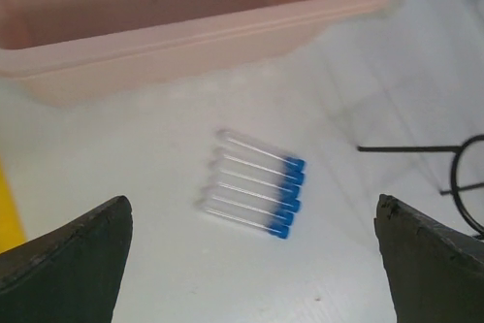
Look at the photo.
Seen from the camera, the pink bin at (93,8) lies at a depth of 37.5 centimetres.
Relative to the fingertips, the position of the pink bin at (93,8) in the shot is higher.
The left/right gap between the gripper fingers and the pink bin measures 14.5 centimetres left.
